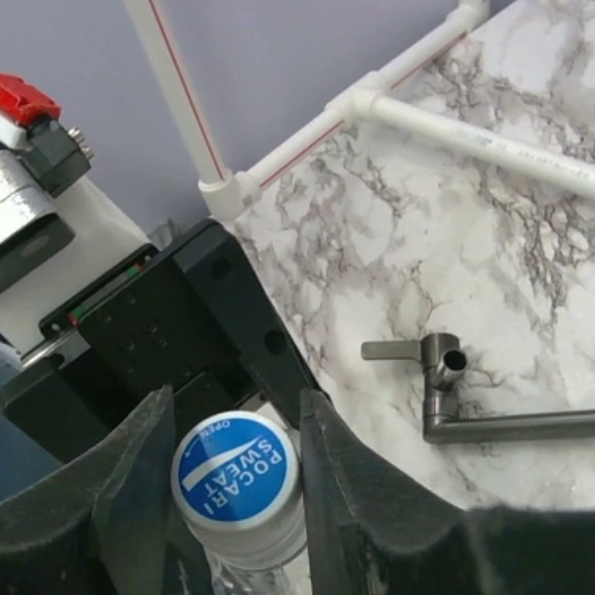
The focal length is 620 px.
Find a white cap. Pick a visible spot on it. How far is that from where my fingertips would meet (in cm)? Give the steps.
Where the fingertips would meet: at (242, 404), depth: about 14.9 cm
White cap: at (235, 469), depth: about 13.8 cm
Ahead = object depth - fingertip depth = 13.8 - 14.9 = -1.1 cm
Right of the fingertips: about -0.1 cm
Down from the fingertips: about 1.3 cm
Straight-line distance = sqrt(ahead^2 + right^2 + down^2) = sqrt((-1.1)^2 + (-0.1)^2 + 1.3^2) = 1.7 cm
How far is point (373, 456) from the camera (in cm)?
10.0
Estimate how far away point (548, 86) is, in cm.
58.6
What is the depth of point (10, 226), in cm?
16.4
